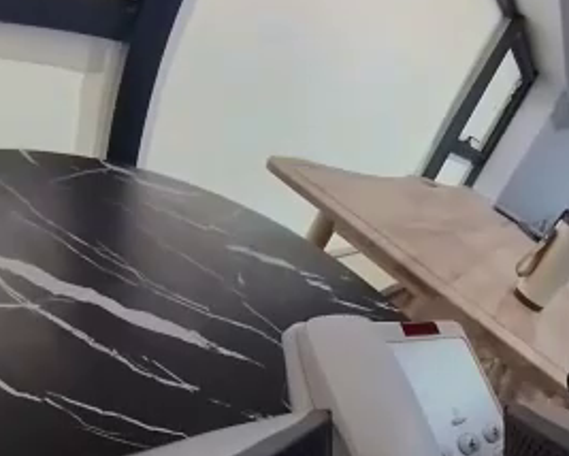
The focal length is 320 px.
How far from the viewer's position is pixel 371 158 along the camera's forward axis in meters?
1.500

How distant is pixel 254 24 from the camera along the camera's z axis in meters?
0.844

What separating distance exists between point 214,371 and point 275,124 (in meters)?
0.957

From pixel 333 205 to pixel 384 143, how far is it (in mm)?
1097

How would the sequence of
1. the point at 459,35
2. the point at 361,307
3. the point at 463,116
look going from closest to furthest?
the point at 361,307
the point at 459,35
the point at 463,116

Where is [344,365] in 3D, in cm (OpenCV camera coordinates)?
(2.7, 7.1, 15.8)

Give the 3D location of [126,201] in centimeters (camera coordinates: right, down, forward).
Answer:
(-18.4, -3.1, 39.5)

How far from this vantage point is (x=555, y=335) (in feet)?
1.204

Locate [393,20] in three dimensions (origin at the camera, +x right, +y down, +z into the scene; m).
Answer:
(0.340, -0.788, 1.061)

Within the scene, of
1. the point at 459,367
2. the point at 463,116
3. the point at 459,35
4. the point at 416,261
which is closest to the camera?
the point at 459,367

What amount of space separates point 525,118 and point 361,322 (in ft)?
9.017

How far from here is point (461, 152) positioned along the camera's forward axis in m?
2.066

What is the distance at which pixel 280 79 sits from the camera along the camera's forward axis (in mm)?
993

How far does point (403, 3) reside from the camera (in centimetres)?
103.3

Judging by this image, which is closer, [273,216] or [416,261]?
[416,261]

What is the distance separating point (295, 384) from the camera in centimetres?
16.6

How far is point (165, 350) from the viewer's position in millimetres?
240

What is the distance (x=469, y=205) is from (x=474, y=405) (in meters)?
1.032

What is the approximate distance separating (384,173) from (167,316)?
1.548 meters

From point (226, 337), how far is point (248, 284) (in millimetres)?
75

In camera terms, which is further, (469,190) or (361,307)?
(469,190)

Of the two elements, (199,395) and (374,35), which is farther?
(374,35)

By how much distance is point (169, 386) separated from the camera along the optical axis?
0.216 metres
